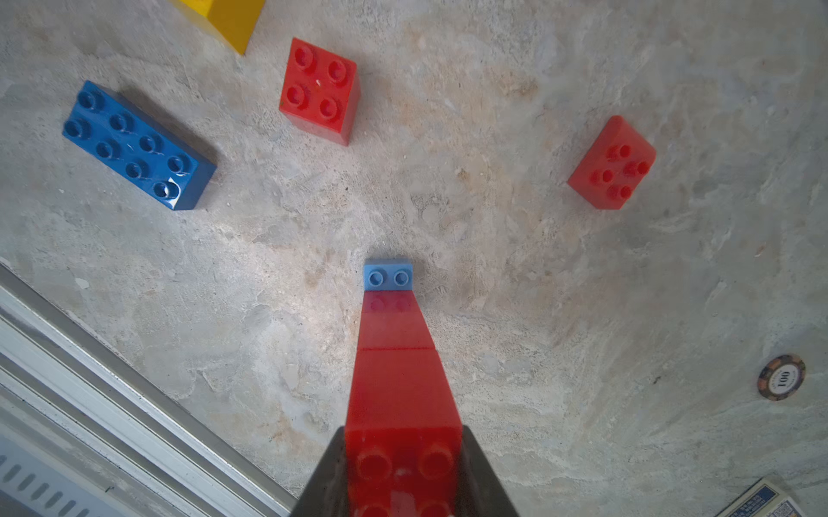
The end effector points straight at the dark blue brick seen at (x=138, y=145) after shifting 5.7 in left and 3.0 in up.
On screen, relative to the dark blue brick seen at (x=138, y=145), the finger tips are lower.
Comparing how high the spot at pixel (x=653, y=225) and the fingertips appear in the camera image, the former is higher.
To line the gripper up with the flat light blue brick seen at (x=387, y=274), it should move 0.4 in left and 0.1 in up.
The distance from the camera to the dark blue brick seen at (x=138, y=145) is 6.2 in.
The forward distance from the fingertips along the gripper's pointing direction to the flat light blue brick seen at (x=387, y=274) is 4.1 in.
